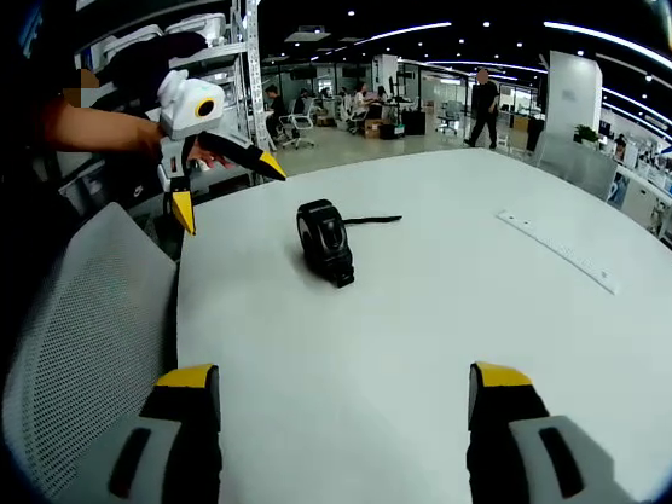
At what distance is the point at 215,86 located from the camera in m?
0.236

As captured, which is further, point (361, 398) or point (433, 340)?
point (433, 340)

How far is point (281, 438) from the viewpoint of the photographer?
0.168m

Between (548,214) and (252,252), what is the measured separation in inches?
24.69

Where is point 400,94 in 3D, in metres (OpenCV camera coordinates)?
(1.440, -3.579, 4.907)

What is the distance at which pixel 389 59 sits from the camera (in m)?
4.765

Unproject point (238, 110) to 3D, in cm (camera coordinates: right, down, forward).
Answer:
(-49.4, -70.2, 107.4)

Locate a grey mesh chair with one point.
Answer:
[88,334]

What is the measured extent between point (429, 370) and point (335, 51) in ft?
22.298

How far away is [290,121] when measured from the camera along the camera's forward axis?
166.61 inches

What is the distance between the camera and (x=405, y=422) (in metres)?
0.173

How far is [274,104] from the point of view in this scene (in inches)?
170.78

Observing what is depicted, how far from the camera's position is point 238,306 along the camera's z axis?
29.6cm

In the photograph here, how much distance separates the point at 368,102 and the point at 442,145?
1.945 m

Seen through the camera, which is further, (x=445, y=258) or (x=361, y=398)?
(x=445, y=258)

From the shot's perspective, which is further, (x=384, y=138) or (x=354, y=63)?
(x=354, y=63)

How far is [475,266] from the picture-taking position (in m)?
0.324

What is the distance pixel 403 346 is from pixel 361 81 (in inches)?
258.13
